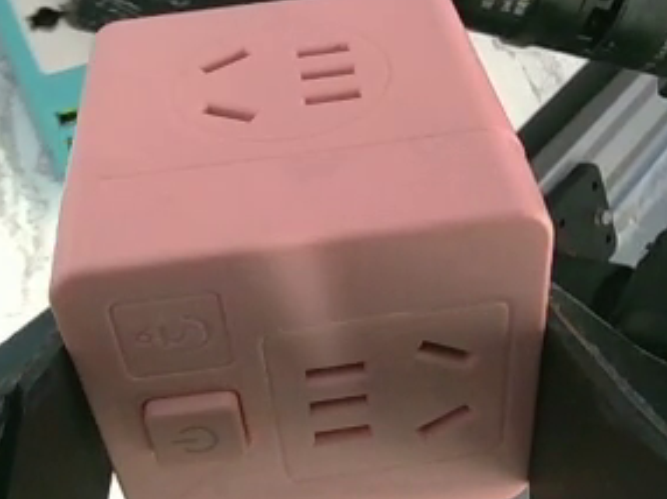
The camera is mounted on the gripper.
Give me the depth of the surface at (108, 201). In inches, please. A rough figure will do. ~4 in.
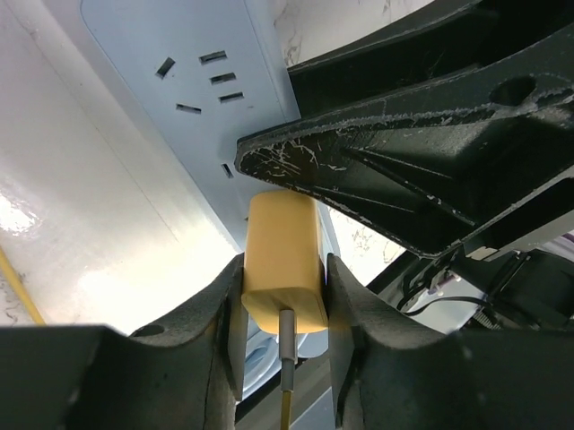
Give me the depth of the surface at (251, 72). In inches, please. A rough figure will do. ~4 in.
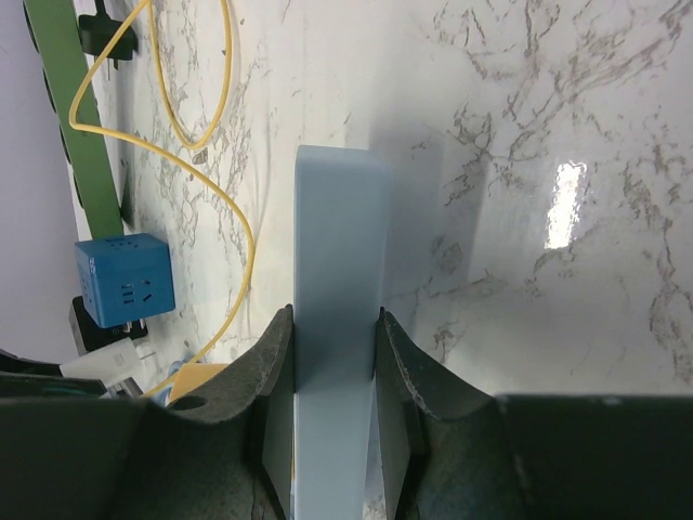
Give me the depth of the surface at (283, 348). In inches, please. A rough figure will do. ~4 in.
